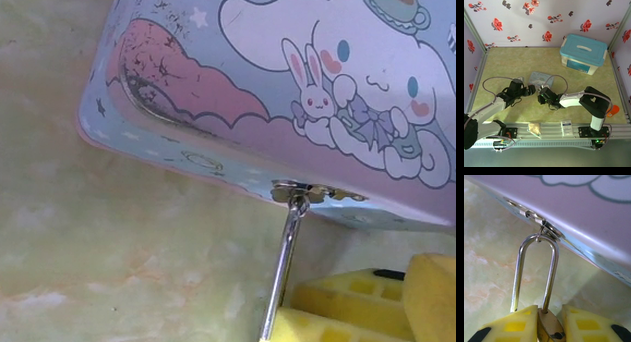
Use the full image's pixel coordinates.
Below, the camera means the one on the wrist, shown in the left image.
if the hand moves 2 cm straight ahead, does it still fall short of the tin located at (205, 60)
Yes.
